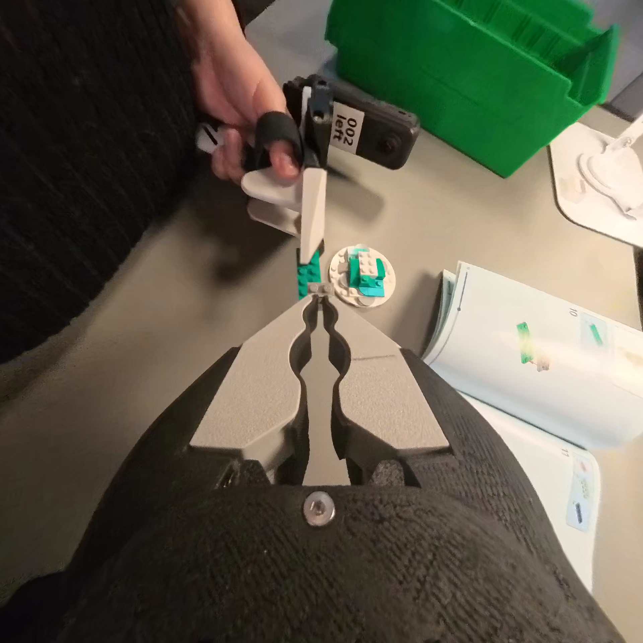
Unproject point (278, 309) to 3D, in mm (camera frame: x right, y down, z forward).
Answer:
(-36, -10, 227)

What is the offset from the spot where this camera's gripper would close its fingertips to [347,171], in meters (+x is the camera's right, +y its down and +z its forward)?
(0.029, -0.152, 0.145)

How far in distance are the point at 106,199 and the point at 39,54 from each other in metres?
0.06

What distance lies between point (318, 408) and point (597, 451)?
25.6 centimetres

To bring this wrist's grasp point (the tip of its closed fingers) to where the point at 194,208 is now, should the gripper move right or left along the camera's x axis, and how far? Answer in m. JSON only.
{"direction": "left", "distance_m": 0.115}

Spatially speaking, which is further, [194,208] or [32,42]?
[194,208]

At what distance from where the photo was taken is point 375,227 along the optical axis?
0.28 metres

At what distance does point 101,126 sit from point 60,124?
21 millimetres

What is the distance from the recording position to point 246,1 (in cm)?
44.7

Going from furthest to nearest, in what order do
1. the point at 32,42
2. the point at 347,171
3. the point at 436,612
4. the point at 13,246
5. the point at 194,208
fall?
the point at 347,171, the point at 194,208, the point at 13,246, the point at 32,42, the point at 436,612

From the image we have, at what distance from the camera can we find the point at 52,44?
0.11m

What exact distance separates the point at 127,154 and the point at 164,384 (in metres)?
0.15

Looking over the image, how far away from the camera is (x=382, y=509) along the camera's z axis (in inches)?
1.96

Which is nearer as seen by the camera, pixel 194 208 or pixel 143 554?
pixel 143 554

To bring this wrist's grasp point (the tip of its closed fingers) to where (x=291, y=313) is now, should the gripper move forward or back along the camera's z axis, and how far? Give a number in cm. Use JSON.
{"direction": "back", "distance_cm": 3.7}

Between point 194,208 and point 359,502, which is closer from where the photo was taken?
point 359,502

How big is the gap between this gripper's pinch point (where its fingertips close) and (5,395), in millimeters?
209

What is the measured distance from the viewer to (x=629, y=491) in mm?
234

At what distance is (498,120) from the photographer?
30.3 centimetres

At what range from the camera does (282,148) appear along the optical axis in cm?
17.6

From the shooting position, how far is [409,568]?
0.04 m

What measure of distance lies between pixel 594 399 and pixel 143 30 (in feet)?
1.26

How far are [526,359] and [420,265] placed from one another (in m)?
0.12

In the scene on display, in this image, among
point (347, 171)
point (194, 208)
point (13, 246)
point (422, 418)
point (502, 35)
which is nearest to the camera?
point (422, 418)

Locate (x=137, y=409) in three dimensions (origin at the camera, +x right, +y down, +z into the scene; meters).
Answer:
(-0.124, 0.059, 0.182)

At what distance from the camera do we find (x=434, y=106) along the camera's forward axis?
0.32 meters

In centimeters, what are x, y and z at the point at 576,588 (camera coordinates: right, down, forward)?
(4.1, 4.3, 4.4)
